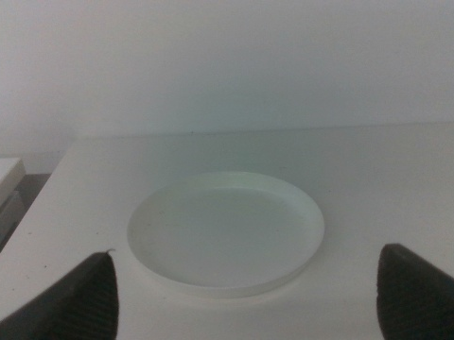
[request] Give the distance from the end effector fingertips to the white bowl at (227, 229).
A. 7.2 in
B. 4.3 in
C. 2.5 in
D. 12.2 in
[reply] D.
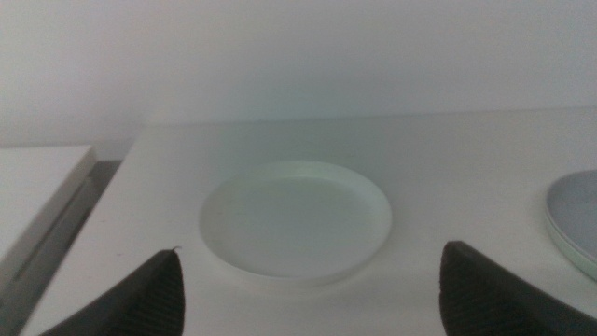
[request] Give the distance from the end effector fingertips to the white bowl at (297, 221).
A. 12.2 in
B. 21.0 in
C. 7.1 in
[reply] A.
